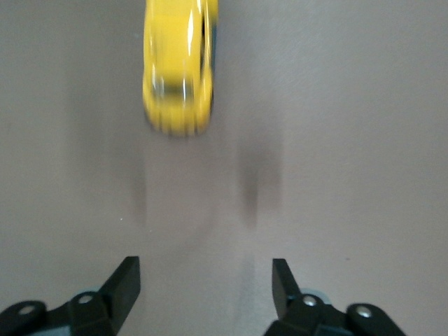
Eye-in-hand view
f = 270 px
what is distance of the yellow beetle car near (180,66) to the camera
Measure in millimetres. 152 mm
how to center the jaws on the yellow beetle car near (180,66)? left or right, up or down, how much
Measure in millimetres. left: 15 mm, up: 118 mm
